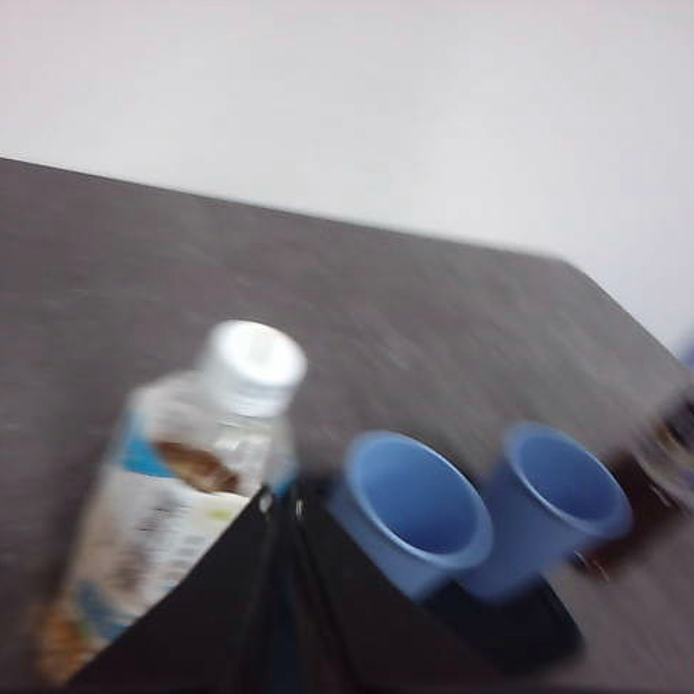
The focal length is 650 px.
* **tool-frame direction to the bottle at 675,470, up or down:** Down.
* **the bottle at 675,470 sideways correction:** 26.2 cm right.
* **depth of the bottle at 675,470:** 44.4 cm.
